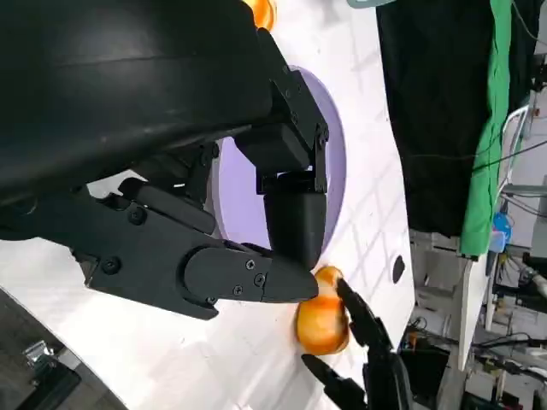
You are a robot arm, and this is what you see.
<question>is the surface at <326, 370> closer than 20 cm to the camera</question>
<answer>nope</answer>
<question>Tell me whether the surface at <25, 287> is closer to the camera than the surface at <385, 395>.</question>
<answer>yep</answer>
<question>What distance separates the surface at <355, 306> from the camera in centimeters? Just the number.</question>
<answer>37.7</answer>
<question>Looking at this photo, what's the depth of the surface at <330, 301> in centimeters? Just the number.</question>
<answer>38.4</answer>
